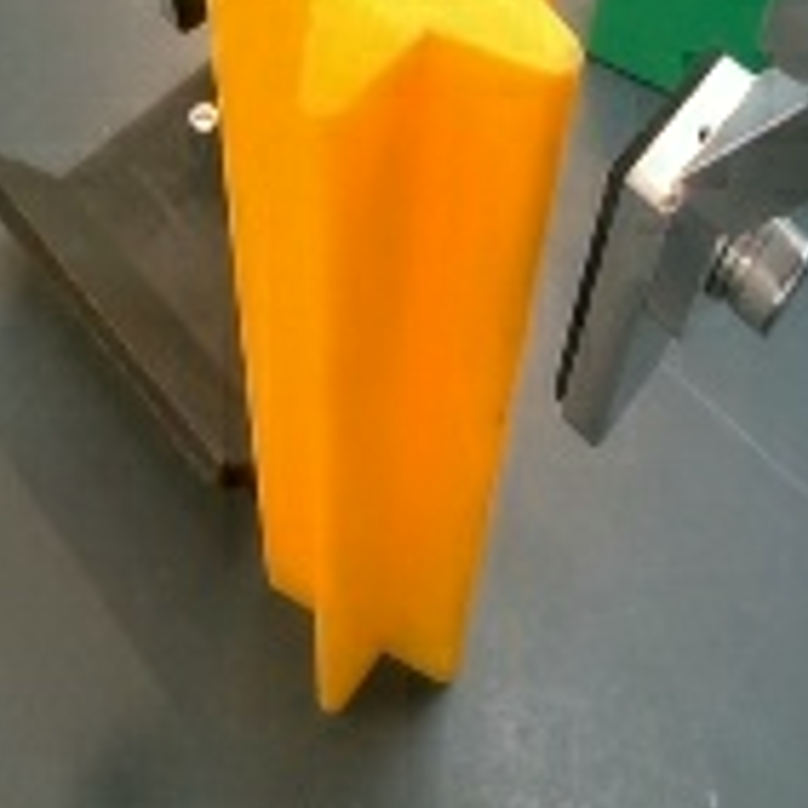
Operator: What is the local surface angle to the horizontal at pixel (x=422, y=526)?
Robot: About 88 degrees.
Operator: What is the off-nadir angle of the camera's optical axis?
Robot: About 33 degrees.
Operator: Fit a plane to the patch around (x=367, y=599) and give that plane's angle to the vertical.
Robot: About 3 degrees.
